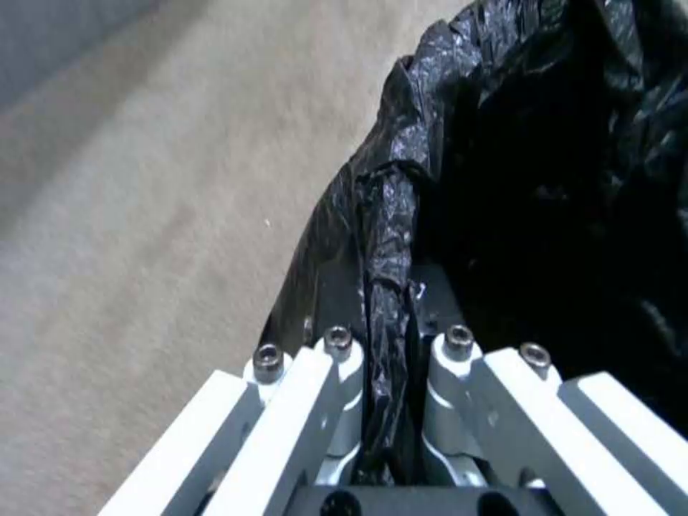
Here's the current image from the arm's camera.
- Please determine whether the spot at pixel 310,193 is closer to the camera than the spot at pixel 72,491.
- No.
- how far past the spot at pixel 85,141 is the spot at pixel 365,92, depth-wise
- About 13.5 cm.
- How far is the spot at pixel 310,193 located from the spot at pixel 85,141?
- About 29.3 cm.
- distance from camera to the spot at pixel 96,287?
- About 37.5 cm.
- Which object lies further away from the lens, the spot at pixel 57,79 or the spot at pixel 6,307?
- The spot at pixel 57,79.
